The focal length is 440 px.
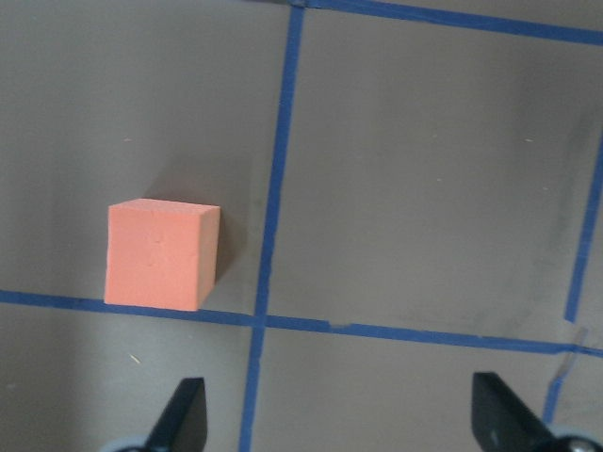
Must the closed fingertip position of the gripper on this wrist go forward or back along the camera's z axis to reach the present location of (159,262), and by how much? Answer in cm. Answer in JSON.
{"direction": "forward", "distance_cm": 11.1}

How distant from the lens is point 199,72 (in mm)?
315

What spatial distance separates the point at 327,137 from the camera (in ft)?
1.061

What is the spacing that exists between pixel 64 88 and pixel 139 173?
8.0cm

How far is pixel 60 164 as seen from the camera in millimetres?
321

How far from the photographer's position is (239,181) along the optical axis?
12.85 inches

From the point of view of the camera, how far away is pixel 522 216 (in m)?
0.335

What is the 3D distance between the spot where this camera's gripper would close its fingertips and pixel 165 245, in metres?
0.154

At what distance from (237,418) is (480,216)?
0.249 metres

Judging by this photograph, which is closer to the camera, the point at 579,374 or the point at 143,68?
the point at 143,68

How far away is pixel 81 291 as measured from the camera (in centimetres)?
33.5

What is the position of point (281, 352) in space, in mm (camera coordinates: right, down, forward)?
(-17, 99, 346)

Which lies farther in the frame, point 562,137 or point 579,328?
point 579,328

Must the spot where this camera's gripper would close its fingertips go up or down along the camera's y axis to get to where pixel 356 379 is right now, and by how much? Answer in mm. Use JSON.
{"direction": "down", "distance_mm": 64}

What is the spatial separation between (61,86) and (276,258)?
7.85 inches

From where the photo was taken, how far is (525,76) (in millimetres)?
320

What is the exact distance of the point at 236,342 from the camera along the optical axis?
34.3 cm

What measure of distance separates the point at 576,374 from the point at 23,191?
45.5cm

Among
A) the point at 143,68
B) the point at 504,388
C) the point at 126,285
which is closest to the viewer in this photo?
the point at 504,388

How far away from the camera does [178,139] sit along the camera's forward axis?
321mm

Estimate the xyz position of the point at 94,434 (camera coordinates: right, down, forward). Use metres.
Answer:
(-0.168, 0.167, 0.351)

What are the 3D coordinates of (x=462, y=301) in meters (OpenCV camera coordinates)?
(0.125, 0.058, 0.343)

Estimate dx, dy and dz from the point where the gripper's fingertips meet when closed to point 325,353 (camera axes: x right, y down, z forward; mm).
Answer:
(6, 42, 186)

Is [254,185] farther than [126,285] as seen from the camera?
Yes

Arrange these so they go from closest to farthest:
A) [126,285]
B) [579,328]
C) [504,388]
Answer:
[504,388]
[126,285]
[579,328]

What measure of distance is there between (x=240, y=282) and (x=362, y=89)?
170mm

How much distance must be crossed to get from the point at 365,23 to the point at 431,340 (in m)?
0.246
